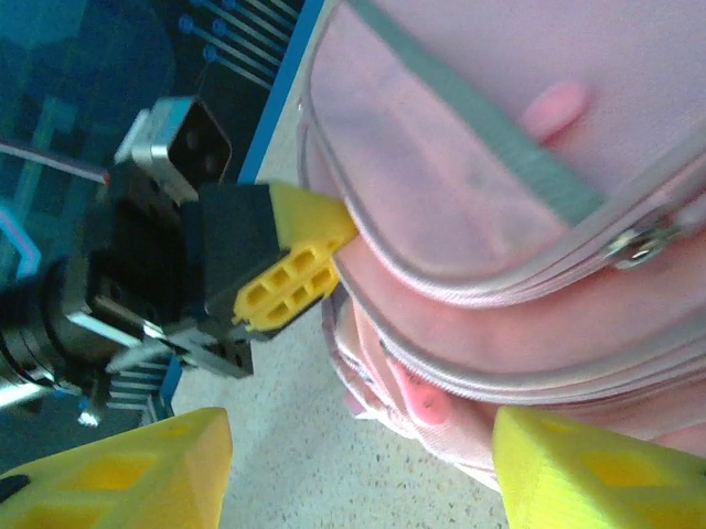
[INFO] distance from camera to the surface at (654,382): 11 cm
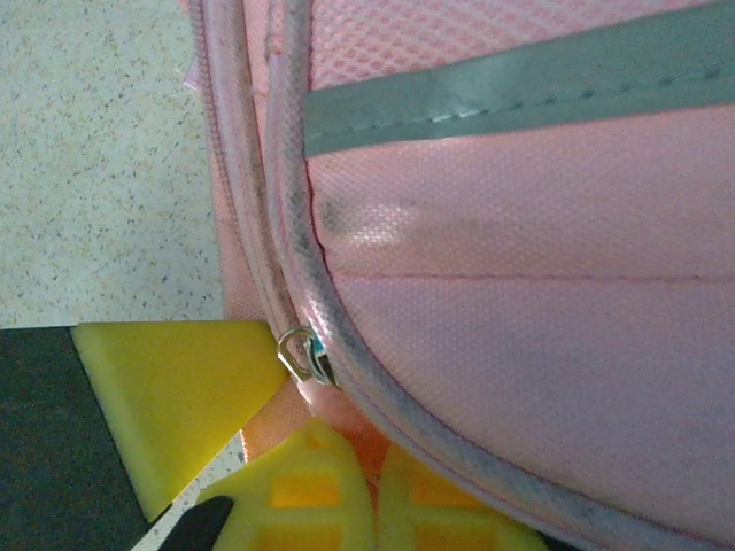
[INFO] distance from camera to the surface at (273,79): 7 cm
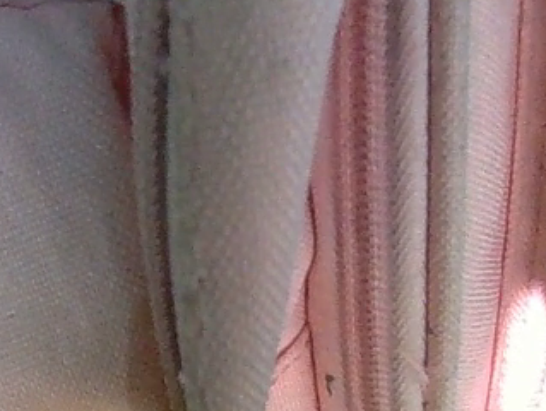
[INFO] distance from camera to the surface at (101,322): 8 cm
